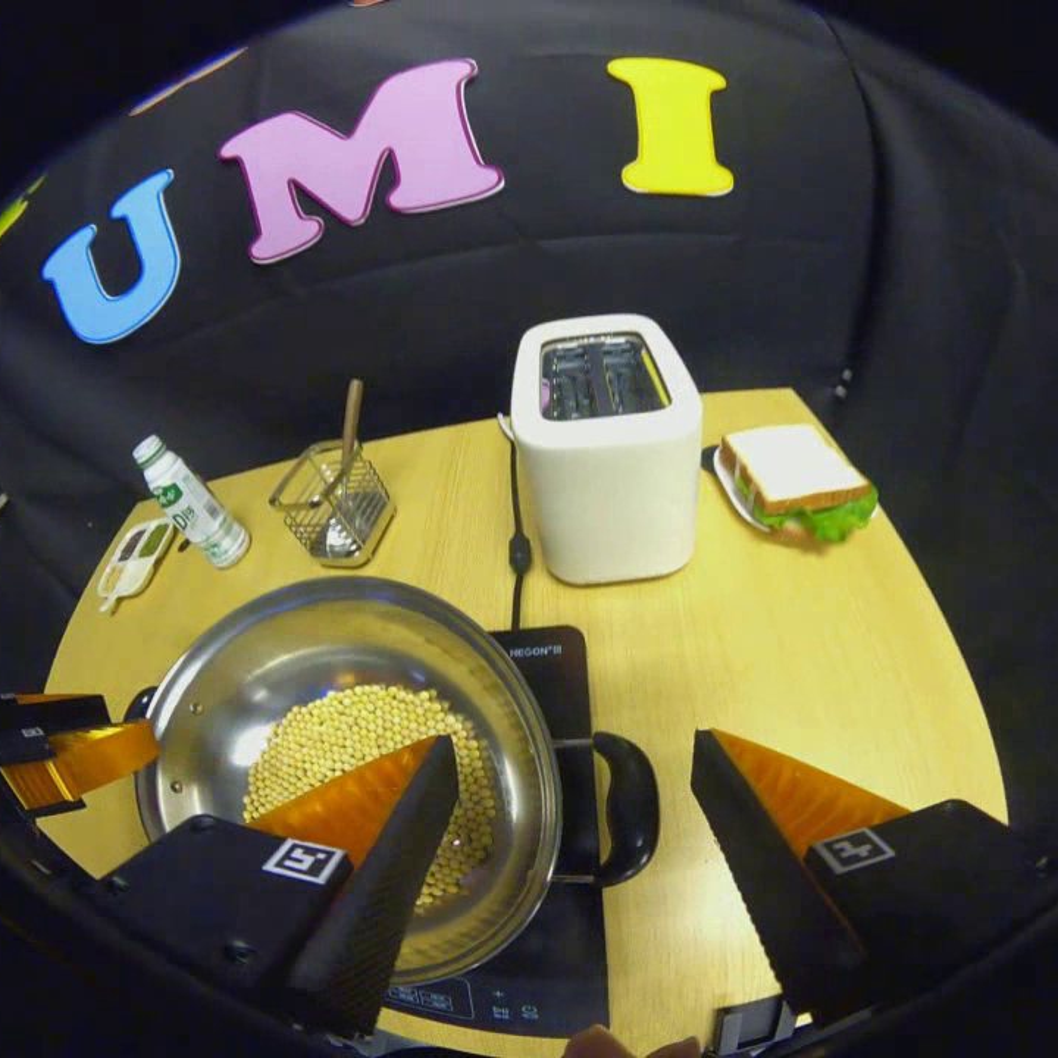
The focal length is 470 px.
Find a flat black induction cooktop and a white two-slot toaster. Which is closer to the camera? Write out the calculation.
Flat black induction cooktop: at (544, 656), depth ≈ 29.4 cm
White two-slot toaster: at (607, 450), depth ≈ 26.5 cm
Compare the depths: 26.5 < 29.4
Closer: white two-slot toaster
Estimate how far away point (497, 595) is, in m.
0.400
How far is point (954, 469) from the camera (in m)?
0.591
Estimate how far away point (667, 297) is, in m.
0.598
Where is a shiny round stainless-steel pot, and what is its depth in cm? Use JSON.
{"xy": [243, 691], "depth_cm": 24.0}
